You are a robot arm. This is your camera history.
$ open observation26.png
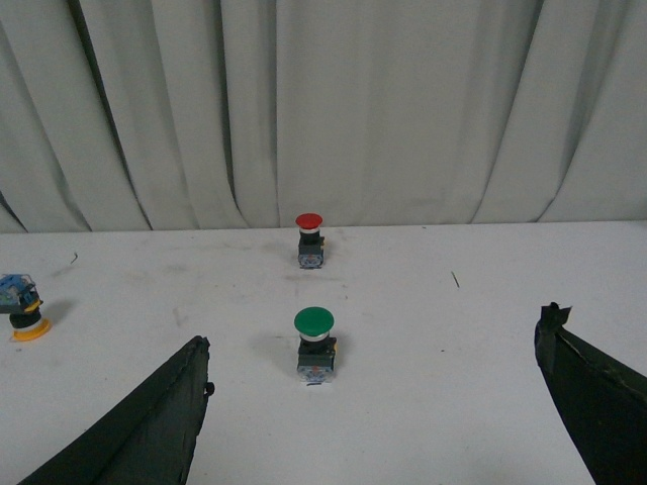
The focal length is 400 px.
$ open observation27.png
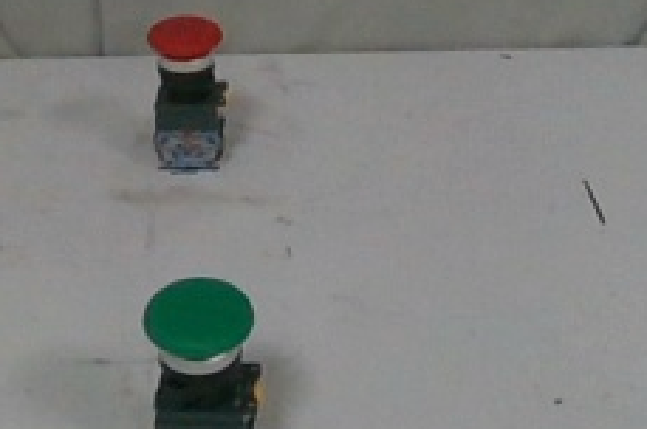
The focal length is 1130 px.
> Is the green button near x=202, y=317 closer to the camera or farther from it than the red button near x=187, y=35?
closer
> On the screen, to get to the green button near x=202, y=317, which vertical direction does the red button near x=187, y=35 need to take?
down
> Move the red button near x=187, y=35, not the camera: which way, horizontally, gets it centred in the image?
right
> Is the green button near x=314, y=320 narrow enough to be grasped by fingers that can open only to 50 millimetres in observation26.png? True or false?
true
